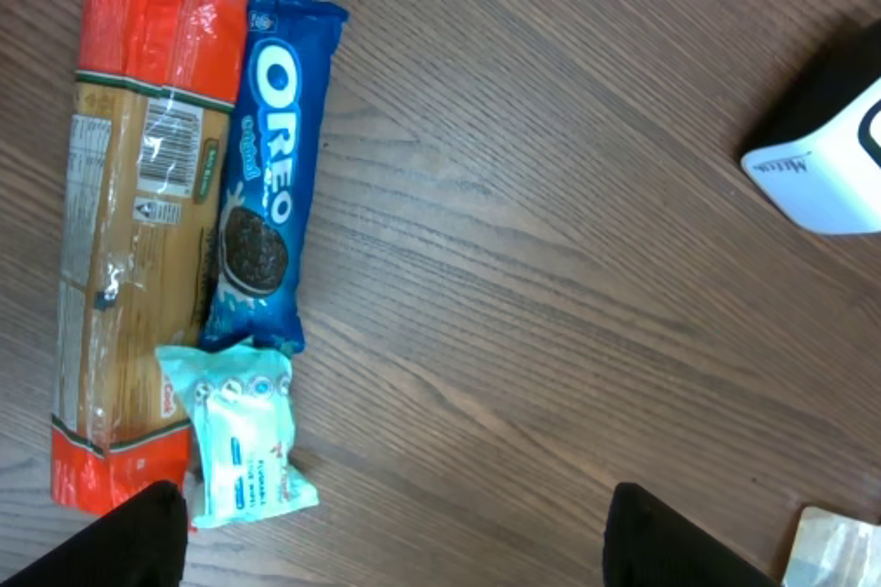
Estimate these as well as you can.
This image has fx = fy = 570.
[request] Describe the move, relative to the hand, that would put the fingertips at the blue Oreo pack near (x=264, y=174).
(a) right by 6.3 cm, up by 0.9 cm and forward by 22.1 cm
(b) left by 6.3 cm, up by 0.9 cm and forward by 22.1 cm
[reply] (b)
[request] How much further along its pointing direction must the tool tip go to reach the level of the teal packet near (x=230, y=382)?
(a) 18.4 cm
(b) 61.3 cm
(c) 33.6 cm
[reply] (a)
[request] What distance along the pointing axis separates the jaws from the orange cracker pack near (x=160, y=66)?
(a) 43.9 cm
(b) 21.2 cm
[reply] (b)
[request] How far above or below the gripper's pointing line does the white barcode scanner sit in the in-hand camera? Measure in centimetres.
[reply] up by 1.6 cm
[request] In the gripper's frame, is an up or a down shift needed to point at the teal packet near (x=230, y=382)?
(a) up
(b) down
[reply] (b)
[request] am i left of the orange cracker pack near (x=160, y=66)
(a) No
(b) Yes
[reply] (a)
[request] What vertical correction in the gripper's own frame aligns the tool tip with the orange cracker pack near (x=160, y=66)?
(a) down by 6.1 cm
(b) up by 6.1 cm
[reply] (b)
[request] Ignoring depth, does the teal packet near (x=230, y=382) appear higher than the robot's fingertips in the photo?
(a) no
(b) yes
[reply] (b)
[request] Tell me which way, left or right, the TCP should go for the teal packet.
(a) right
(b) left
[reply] (b)
